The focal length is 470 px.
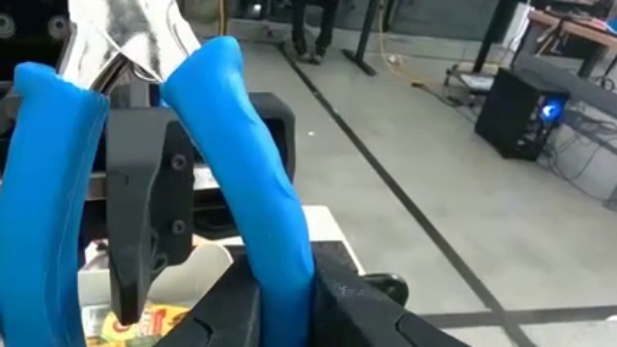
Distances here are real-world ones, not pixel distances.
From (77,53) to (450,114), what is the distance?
3.951 m

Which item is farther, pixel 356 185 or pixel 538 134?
pixel 538 134

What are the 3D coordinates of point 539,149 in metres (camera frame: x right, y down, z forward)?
(1.501, -0.155, 3.321)

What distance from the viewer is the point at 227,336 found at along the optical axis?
0.215 ft

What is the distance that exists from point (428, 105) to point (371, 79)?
2.012ft

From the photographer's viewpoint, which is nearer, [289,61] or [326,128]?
[326,128]

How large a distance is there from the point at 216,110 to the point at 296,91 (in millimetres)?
3646

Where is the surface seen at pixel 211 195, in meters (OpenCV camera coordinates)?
(-0.039, 0.008, 0.182)

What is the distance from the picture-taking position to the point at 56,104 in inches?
3.17

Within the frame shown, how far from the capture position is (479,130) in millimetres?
3548

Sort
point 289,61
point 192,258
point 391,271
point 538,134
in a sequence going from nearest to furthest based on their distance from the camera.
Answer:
point 192,258
point 391,271
point 538,134
point 289,61

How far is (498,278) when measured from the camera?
2.111 metres

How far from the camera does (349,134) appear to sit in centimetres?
317.9

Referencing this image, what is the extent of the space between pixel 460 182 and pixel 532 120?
2.332 feet

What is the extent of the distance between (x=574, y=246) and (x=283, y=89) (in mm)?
2152

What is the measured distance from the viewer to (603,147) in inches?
122.75

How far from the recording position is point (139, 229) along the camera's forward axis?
114 millimetres

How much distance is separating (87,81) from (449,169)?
3.031 metres

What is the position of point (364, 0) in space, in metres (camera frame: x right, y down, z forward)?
(0.531, -1.724, 4.904)

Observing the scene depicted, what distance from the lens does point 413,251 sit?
85.18 inches

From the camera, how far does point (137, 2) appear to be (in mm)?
87

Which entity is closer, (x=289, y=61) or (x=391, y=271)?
(x=391, y=271)

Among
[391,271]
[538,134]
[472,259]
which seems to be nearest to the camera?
[391,271]
